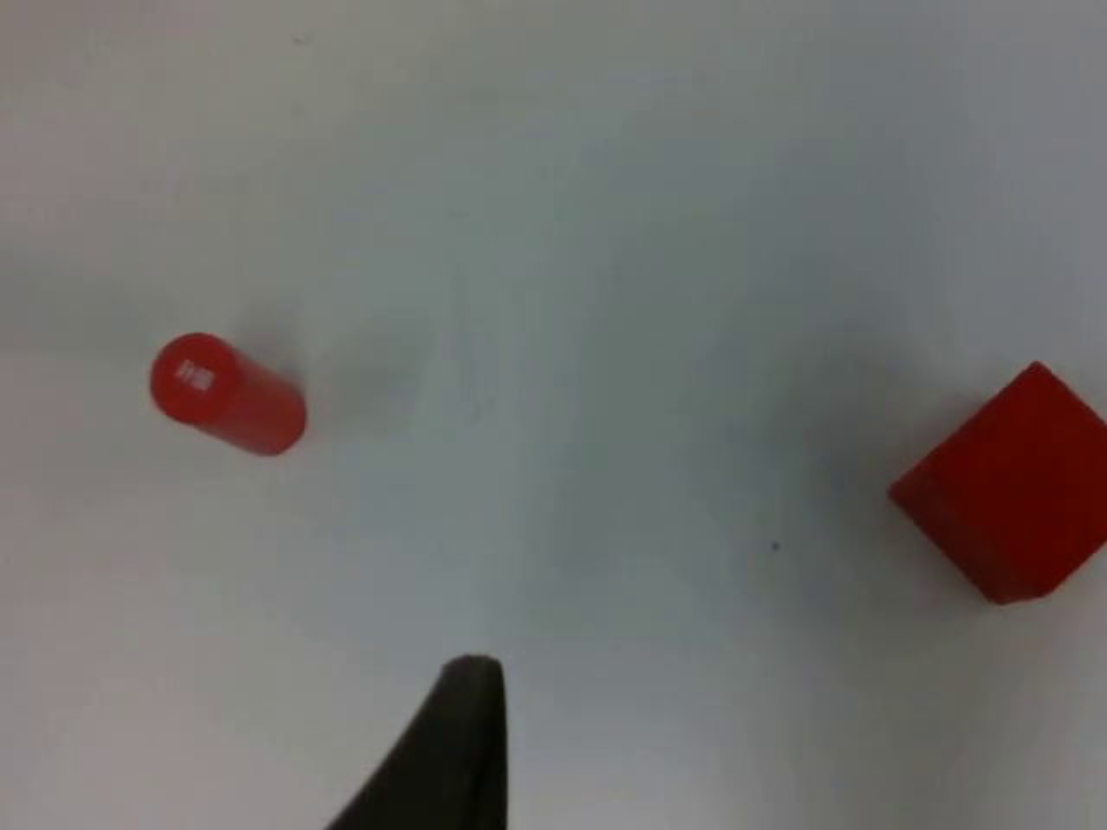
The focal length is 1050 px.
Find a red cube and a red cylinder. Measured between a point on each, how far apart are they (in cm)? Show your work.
Red cube: pixel (1012, 486), depth ≈ 30.1 cm
Red cylinder: pixel (225, 393), depth ≈ 32.7 cm
Difference in the image plane ≈ 23.3 cm
Depth difference = 32.7 - 30.1 = 2.6 cm
Total distance = √(difference in the image plane² + depth difference²) = √(23.3² + 2.6²) = 23.4 cm
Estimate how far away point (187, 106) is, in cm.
42.0
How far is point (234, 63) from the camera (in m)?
0.422
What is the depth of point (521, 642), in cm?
35.9
